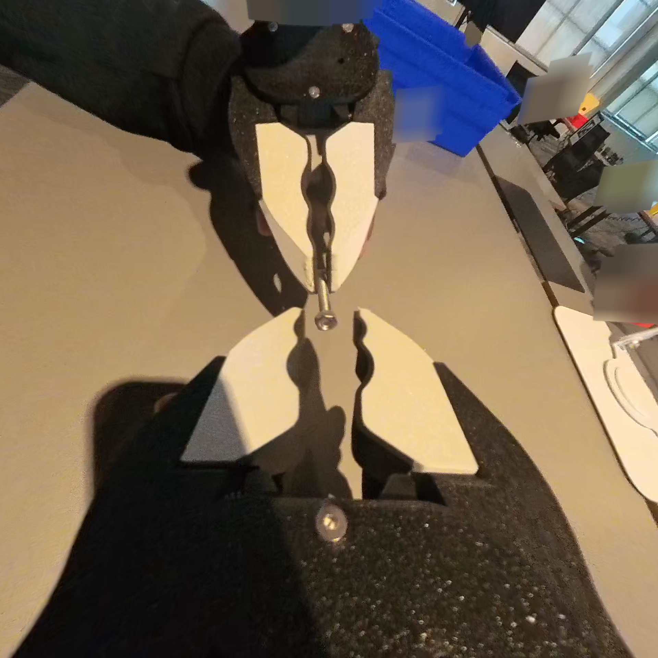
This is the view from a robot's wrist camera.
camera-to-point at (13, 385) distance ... 13.2 cm
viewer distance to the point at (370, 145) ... 15.0 cm
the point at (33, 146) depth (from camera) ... 19.3 cm
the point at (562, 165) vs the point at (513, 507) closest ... the point at (513, 507)
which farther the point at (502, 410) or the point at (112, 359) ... the point at (502, 410)
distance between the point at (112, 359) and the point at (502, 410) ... 30.0 cm
